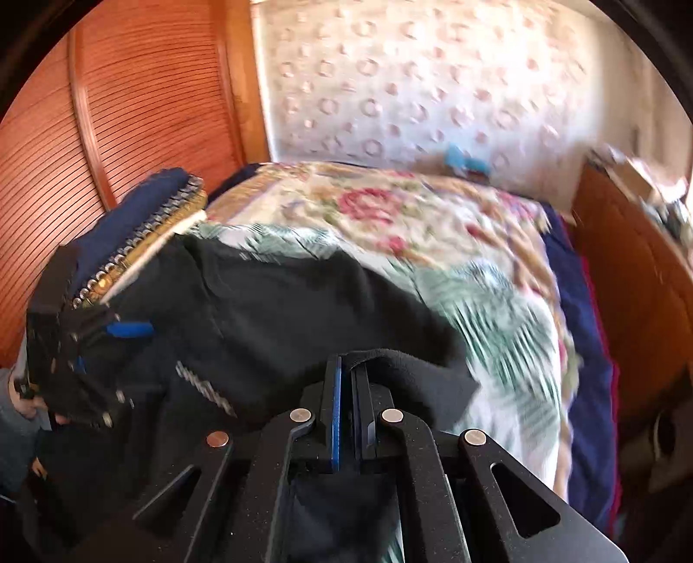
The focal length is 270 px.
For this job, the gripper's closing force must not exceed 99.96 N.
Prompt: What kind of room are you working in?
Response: You are working in a bedroom.

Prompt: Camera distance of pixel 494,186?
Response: 58.8 in, roughly.

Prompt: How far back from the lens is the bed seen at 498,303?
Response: About 8.9 in.

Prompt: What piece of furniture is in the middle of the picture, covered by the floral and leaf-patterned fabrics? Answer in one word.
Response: Bed

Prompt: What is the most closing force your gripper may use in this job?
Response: Your gripper may use a closing force of at most 99.96 N.

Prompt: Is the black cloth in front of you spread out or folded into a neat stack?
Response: The black cloth is spread out.

